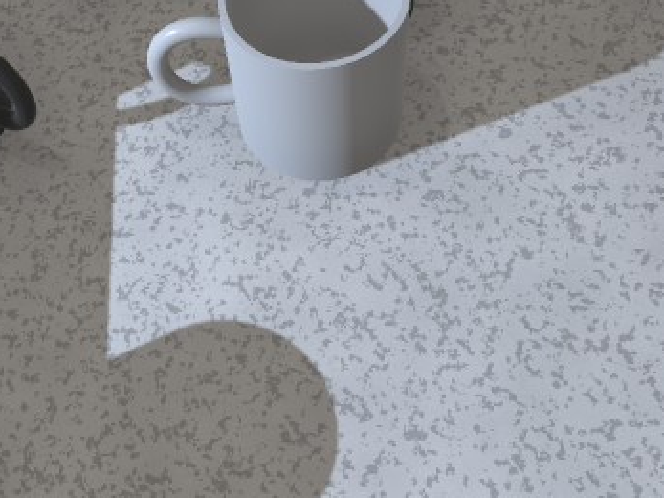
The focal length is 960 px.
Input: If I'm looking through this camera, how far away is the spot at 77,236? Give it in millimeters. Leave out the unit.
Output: 439
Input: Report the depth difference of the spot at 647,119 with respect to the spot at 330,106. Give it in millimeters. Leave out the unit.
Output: 65
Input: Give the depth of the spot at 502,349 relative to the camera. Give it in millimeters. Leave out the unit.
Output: 414
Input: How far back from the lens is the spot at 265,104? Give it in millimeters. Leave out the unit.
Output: 404
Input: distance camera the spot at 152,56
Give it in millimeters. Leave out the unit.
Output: 411
